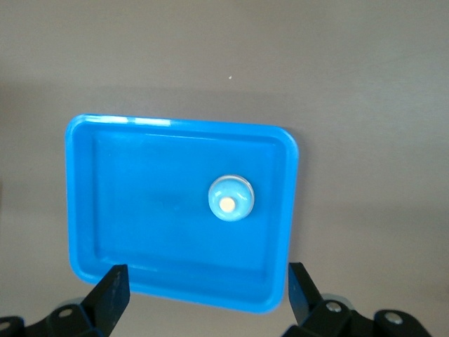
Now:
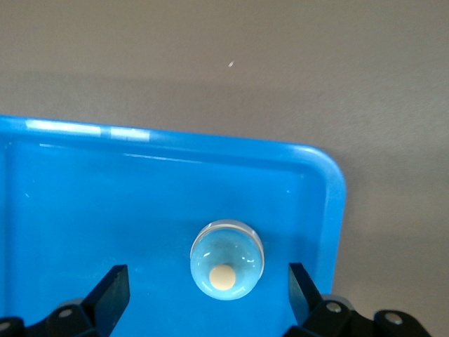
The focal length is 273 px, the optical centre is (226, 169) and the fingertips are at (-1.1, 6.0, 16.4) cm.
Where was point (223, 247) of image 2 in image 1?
[228, 188]
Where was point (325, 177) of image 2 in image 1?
[285, 145]
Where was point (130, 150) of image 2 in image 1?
[169, 133]
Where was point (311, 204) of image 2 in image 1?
[280, 163]
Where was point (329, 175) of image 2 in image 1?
[288, 143]
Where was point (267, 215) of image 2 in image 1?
[255, 171]
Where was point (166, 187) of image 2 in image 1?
[192, 155]
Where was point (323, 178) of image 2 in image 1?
[284, 146]
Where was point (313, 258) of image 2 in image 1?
[281, 196]
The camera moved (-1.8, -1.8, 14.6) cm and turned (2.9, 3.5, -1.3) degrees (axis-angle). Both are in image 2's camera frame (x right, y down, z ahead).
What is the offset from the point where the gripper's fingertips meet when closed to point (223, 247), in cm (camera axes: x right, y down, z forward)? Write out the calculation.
Same point in image 1: (228, 188)
Lens distortion: small
Corrected for the turn = (228, 188) rotated by (-2.9, -3.5, 1.3) degrees = (211, 202)
Shift in y = 202 − 247 = -45 px
Pixels from centre = 202 − 169 = 33 px
Depth = (focal length × move down − pixels from centre × move ahead) / shift = (273 × (-1.8) − 33 × 14.6) / (-45) = (-491.4 − 481.8) / (-45) = -973.2 / (-45) = 21.6 cm
Right of the camera = (x − centre x) × depth / focal length = (223 − 226) × 21.6 / 273 = -0.2 cm
Down from the camera = (y − centre y) × depth / focal length = (247 − 169) × 21.6 / 273 = 6.2 cm
From the fingertips = (right, down, depth) − fingertips = (-0.2, 6.2, 21.6) − (-1.1, 6.0, 16.4) = (0.9, 0.2, 5.2) cm
Is that point where the fingertips would close? no
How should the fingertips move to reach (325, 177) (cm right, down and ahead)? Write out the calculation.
Same point in image 1: (285, 145)
Lens distortion: small
Corrected for the turn = (285, 145) rotated by (-2.9, -3.5, 1.3) degrees = (268, 160)
Shift in x = 268 − 325 = -57 px
Pixels from centre = 268 − 226 = 42 px
Depth = (focal length × move right − pixels from centre × move ahead) / shift = (273 × (-1.8) − 42 × 14.6) / (-57) = (-491.4 − 613.2) / (-57) = -1104.6 / (-57) = 19.4 cm
Right of the camera = (x − centre x) × depth / focal length = (325 − 226) × 19.4 / 273 = 7.0 cm
Down from the camera = (y − centre y) × depth / focal length = (177 − 169) × 19.4 / 273 = 0.6 cm
From the fingertips = (right, down, depth) − fingertips = (7.0, 0.6, 19.4) − (-1.1, 6.0, 16.4) = (8.1, -5.4, 3.0) cm
Is that point where the fingertips would close? no
